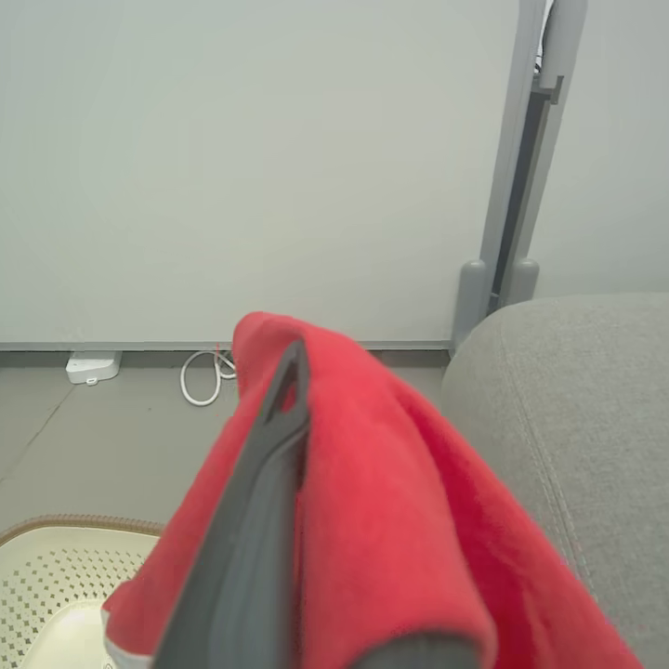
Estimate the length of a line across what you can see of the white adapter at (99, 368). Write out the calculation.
Actual span ≈ 10.2 cm
Edge pixels: (66, 368), (119, 368)
Span in the image = 119 − 66 = 53 px
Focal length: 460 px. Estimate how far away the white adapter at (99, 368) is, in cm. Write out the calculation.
Depth = focal length × actual span ÷ span in the image = 460 × 10.2 ÷ 53 = 88.5 cm
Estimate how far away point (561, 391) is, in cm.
33.0
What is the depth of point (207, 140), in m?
0.642
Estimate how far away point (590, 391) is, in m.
0.321
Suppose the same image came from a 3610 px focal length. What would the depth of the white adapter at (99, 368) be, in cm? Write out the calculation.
Depth = focal length × actual span ÷ span in the image = 3610 × 10.2 ÷ 53 = 694.8 cm
